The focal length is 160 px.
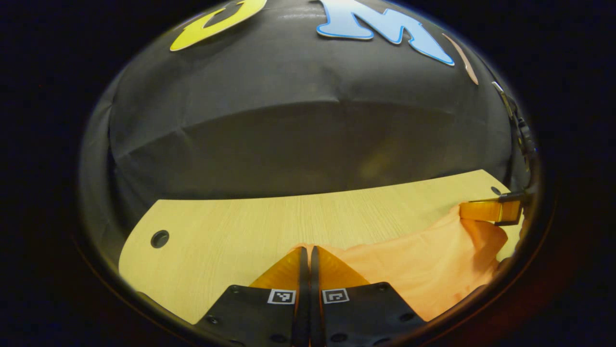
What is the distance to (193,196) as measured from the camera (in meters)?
0.295

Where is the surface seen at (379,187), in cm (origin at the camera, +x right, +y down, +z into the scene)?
(14.2, 2.4, 27.8)

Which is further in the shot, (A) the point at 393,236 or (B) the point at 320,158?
(B) the point at 320,158

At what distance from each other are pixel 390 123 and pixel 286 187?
237 mm

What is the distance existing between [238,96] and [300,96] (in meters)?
0.105

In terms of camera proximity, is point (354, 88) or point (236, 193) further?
point (236, 193)

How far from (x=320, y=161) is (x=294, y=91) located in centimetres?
14.1

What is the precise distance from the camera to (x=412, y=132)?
0.240 metres

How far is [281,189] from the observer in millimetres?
287

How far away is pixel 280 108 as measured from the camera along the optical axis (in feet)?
0.722

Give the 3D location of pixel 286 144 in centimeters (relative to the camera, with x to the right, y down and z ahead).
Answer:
(-3.4, -6.0, 24.8)

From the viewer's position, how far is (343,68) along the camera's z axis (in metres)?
0.195

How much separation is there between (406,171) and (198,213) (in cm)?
42.9

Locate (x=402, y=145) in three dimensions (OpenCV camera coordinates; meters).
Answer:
(0.183, -0.068, 0.252)

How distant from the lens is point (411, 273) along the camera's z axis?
11.5 cm

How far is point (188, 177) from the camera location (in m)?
0.272

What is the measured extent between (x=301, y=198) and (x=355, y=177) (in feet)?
0.361

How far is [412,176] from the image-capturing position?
0.908 feet

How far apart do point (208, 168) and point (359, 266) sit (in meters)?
0.317

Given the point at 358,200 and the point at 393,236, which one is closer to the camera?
the point at 393,236

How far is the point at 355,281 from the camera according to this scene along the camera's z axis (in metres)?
0.075
